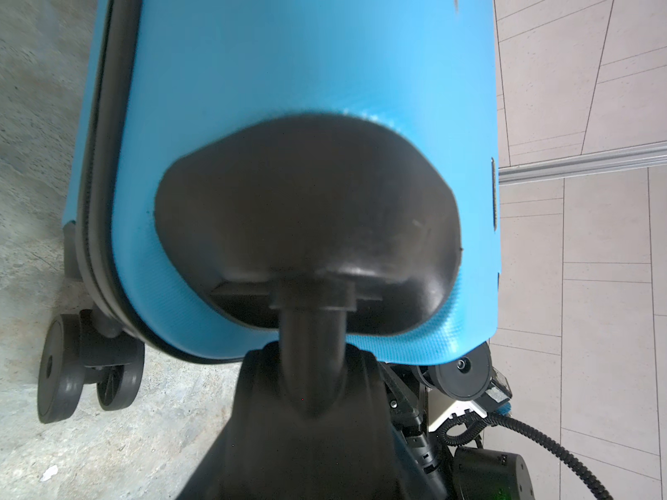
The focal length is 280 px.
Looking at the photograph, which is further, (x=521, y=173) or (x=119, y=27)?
(x=521, y=173)

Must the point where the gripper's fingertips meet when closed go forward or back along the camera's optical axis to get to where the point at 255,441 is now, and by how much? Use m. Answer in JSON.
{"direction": "back", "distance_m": 0.035}

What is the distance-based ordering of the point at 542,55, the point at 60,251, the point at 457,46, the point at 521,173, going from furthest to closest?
the point at 521,173, the point at 542,55, the point at 60,251, the point at 457,46

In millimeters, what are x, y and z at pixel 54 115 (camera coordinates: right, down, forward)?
(-183, -83, 170)

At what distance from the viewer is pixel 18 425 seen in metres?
0.15

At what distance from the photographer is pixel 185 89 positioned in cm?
6.4

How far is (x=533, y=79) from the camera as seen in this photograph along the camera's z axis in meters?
0.57

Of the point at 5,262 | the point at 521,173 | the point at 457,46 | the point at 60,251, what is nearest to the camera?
the point at 457,46

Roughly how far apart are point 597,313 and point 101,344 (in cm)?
86.6

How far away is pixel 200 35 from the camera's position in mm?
64

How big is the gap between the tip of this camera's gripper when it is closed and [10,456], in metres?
0.20

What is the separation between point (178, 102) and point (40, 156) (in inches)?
7.14

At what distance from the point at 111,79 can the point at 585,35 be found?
0.67 metres

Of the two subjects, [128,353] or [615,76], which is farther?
[615,76]

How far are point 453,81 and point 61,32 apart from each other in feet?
0.81

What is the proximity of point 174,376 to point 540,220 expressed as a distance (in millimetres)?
855

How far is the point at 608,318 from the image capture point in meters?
0.65

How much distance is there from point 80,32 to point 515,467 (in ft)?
1.71

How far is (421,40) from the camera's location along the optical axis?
71 millimetres

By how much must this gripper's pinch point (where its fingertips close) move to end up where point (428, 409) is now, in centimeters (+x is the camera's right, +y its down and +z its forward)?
(11.2, 10.8, 21.9)

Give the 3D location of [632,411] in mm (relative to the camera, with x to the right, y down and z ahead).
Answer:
(574, 293, 589)

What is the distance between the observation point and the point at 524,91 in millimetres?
599

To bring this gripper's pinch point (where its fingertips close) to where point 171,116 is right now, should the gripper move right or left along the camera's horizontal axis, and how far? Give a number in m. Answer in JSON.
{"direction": "left", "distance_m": 0.028}

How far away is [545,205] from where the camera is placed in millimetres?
763

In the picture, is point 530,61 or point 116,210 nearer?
point 116,210

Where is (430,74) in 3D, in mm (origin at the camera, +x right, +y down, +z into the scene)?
(23, -40, 73)

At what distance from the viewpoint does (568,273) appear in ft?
2.30
